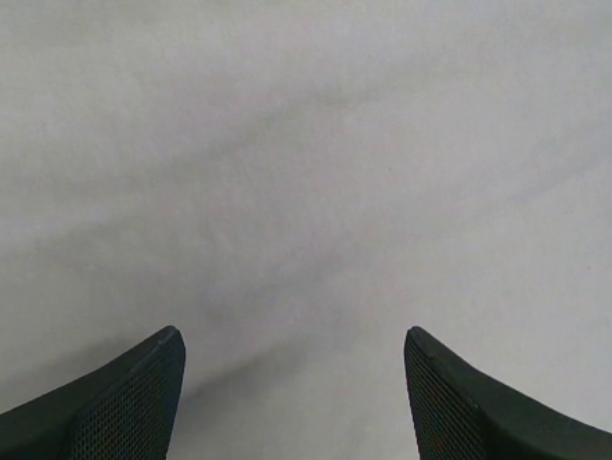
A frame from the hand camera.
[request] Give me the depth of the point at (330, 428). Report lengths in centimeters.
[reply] 18.9 centimeters
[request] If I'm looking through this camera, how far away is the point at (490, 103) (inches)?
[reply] 9.0 inches
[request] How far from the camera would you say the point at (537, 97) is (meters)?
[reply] 0.239 meters
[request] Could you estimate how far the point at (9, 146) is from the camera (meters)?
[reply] 0.155 meters
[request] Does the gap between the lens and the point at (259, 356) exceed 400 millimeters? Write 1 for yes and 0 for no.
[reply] 0
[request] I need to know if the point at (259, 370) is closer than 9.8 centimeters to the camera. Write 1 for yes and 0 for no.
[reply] 0
